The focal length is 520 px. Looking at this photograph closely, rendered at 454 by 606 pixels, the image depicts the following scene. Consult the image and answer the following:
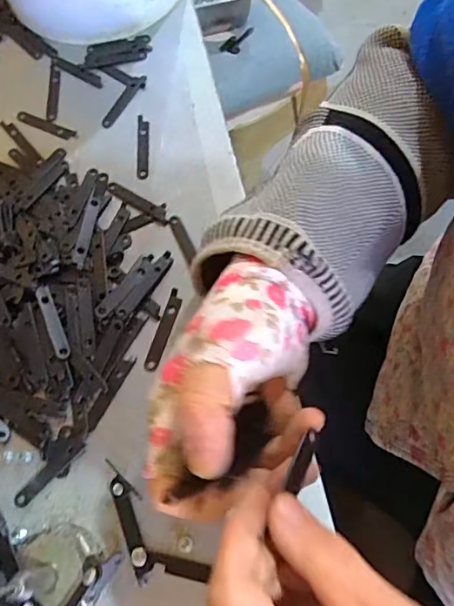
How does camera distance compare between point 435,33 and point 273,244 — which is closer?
point 273,244

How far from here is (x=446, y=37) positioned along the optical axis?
29.1cm

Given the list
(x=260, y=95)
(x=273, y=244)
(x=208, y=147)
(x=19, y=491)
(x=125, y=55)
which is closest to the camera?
(x=273, y=244)

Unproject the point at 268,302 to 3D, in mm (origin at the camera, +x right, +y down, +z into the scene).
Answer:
(18, 0, 235)

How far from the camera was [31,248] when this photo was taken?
13.42 inches

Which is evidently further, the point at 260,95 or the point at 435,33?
the point at 260,95

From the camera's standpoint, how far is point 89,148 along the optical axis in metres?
0.384

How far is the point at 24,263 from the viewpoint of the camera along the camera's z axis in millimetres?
335

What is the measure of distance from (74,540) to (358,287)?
0.681ft

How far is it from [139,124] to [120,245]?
10.2cm

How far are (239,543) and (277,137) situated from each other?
76.3cm

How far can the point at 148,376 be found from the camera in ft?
1.048

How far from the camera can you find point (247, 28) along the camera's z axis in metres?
0.748

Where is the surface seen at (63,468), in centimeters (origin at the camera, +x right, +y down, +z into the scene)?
(-9.4, 9.6, 30.1)

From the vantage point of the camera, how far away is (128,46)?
420 mm

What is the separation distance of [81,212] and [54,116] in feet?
0.318

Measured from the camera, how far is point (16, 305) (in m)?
0.325

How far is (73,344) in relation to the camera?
1.041 feet

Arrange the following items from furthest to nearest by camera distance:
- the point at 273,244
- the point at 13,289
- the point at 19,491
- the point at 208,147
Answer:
the point at 208,147 > the point at 13,289 > the point at 19,491 > the point at 273,244

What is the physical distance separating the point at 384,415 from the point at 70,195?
0.291m

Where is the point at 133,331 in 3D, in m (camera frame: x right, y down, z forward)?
(-0.059, 0.018, 0.326)

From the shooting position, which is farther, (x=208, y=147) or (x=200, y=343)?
(x=208, y=147)

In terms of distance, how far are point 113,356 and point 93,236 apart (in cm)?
8.6
